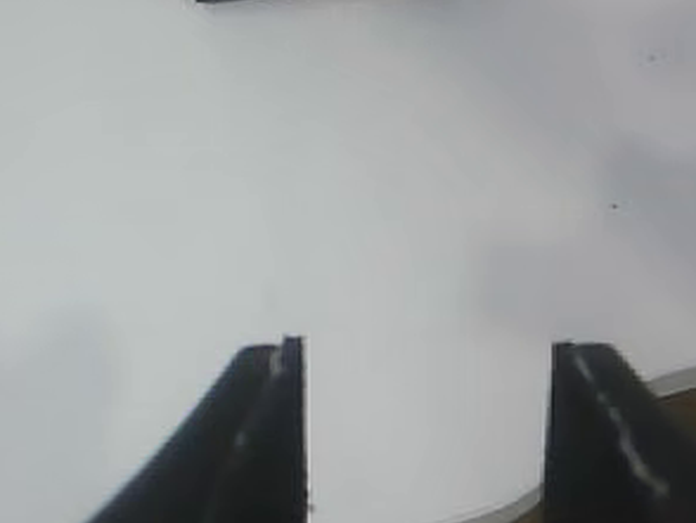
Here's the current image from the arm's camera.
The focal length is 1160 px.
<question>So how far away from us is the spot at (x=228, y=396) in this picture?</question>
<answer>10.5 cm.</answer>
<question>How far into the scene is the spot at (x=1, y=166), counting from the camera?</question>
<answer>40.0 cm.</answer>
<question>Where along the depth axis is the spot at (x=441, y=197), counting from the camera?</question>
<answer>38.2 cm.</answer>
<question>what depth is the spot at (x=152, y=330) at</question>
<answer>36.7 cm.</answer>
<question>Range to the spot at (x=282, y=211)?</question>
<answer>38.3 cm.</answer>
<question>From this vantage point, how far off is the spot at (x=382, y=185)?</question>
<answer>38.6 cm.</answer>
<question>Kindly provide the distance between the spot at (x=382, y=185) and the spot at (x=1, y=166).</question>
<answer>12.9 cm.</answer>
